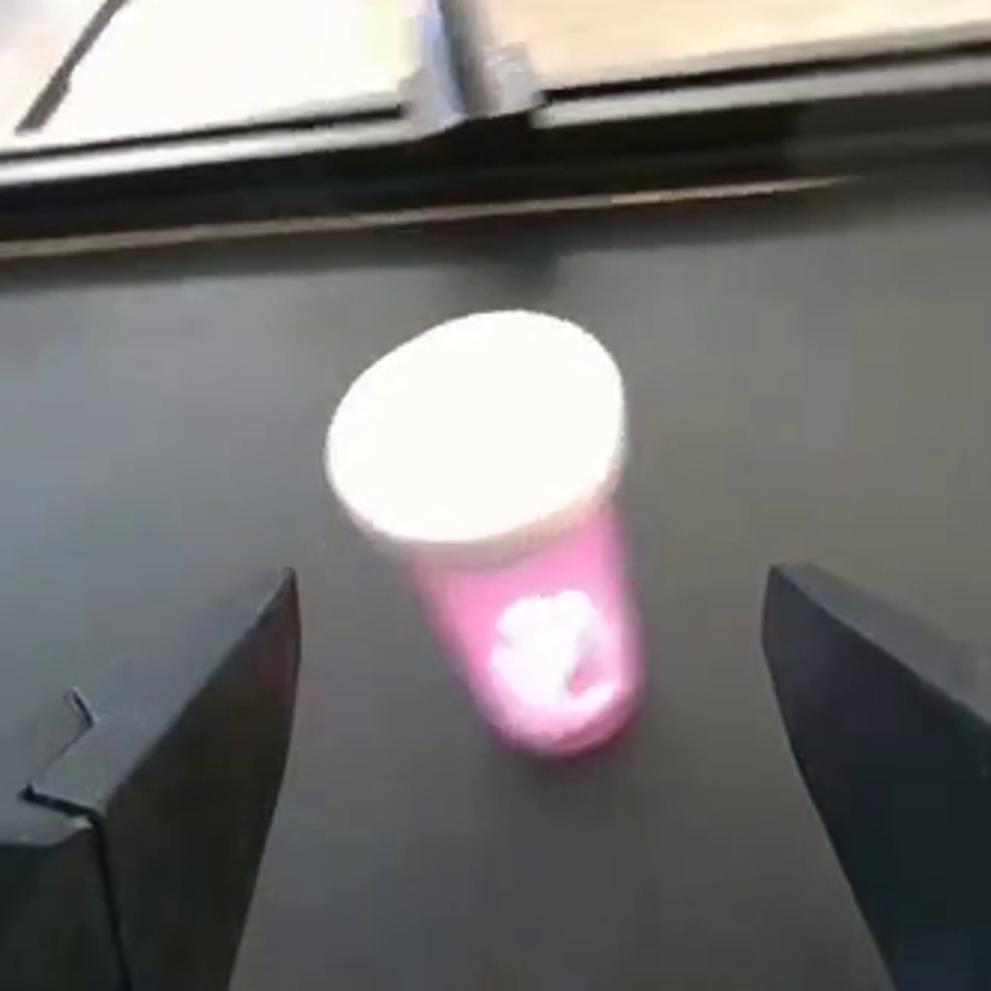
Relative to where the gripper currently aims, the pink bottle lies 0.009 m left and 0.026 m up.
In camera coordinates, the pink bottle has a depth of 0.092 m.
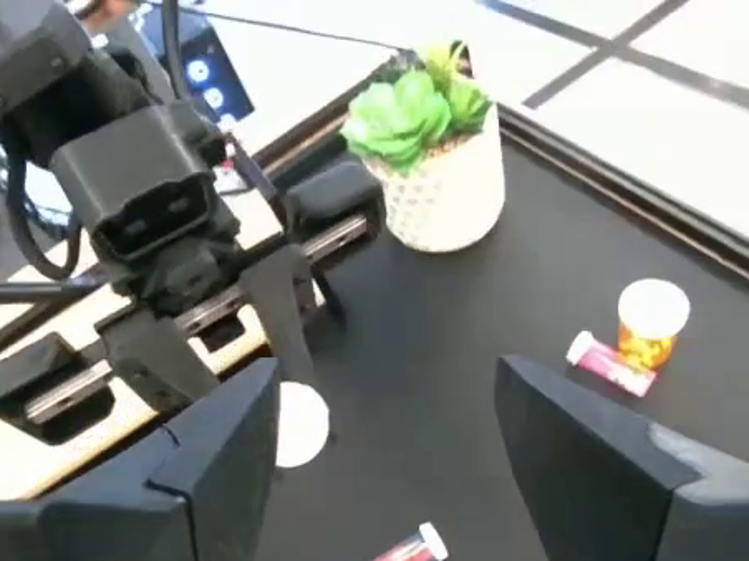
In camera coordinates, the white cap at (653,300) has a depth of 0.395 m.
